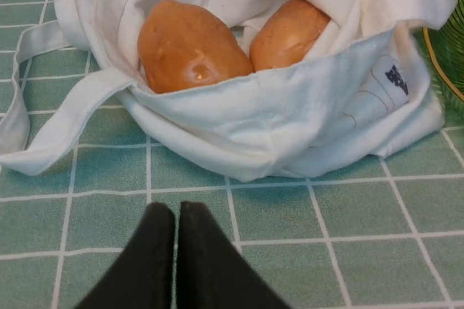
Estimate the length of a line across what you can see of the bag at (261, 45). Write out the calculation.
True size ~ 28.5 cm
Endpoints: (20, 45), (415, 45)
Apparent size = 415 - 20 = 395 px
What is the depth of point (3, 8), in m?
0.46
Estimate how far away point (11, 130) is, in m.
0.33
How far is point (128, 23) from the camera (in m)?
0.35
